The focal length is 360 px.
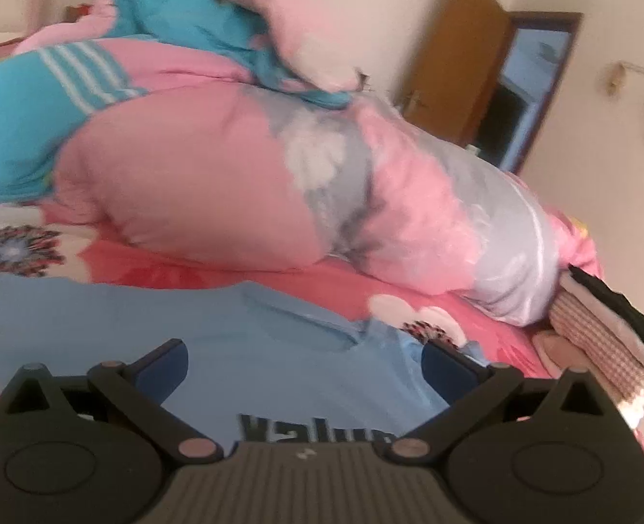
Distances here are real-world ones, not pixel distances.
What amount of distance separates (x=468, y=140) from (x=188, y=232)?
9.356 feet

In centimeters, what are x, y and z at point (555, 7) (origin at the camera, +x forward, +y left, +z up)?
(163.2, -166.4, 175.7)

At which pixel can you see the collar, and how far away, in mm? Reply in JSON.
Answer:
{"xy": [305, 309], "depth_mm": 475}

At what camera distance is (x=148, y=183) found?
1.255 feet

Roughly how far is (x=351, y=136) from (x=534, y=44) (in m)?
2.632

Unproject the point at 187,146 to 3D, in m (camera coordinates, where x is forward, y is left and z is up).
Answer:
(0.400, 0.162, 0.140)

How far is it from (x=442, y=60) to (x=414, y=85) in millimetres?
288

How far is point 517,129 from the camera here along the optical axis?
2290mm

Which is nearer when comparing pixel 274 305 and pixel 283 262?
pixel 274 305

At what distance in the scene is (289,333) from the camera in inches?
17.04

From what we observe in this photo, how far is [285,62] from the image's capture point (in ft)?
1.532

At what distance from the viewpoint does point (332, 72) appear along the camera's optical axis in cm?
46.2

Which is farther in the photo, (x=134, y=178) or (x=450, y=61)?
(x=450, y=61)

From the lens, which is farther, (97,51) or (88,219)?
(88,219)

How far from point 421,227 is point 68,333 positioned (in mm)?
490

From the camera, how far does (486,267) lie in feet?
1.911

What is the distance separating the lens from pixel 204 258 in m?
0.454

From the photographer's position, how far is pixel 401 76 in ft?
7.808
